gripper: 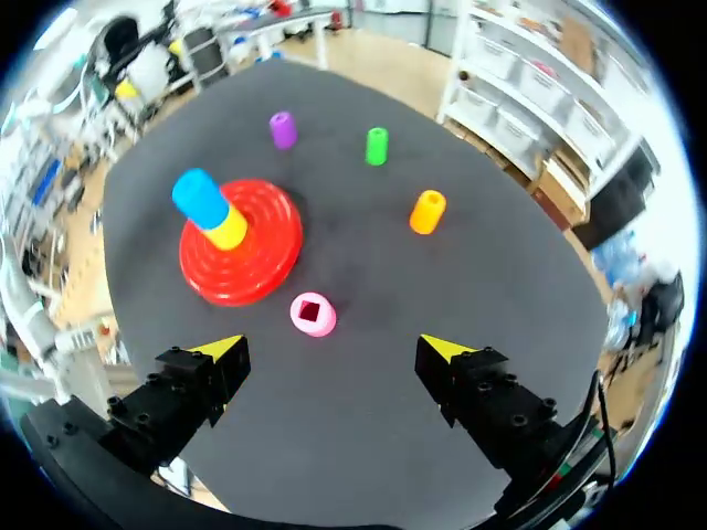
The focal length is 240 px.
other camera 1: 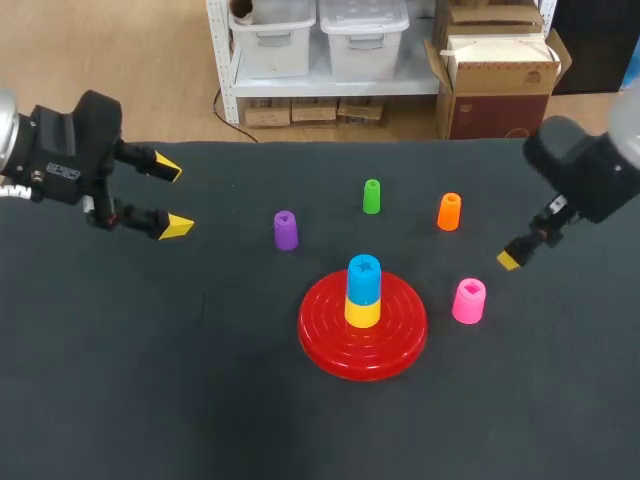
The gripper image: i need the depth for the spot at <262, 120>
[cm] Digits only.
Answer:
38.7
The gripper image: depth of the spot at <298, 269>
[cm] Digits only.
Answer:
27.2
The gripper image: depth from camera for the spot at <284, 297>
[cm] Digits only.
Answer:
26.0
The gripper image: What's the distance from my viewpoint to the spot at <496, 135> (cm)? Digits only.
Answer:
125.4
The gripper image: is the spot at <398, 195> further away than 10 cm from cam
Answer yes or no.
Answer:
Yes.
